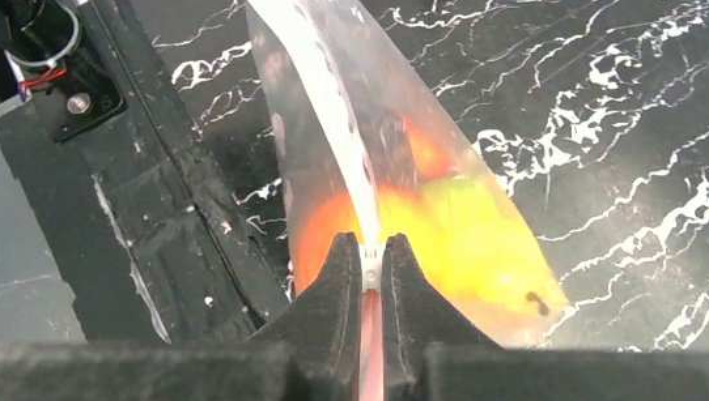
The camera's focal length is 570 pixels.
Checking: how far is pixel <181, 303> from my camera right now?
453 mm
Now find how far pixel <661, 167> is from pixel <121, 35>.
486 mm
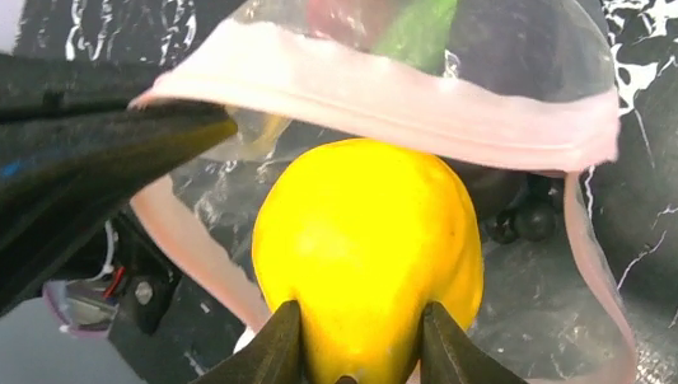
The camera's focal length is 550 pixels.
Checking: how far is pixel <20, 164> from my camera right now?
97 mm
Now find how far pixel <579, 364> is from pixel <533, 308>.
38 mm
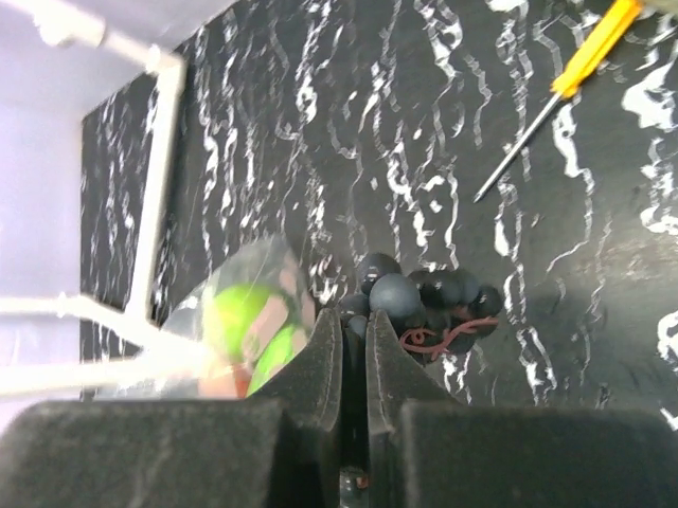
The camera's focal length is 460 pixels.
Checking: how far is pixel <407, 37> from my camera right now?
414 mm
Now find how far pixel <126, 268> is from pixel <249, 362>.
409 mm
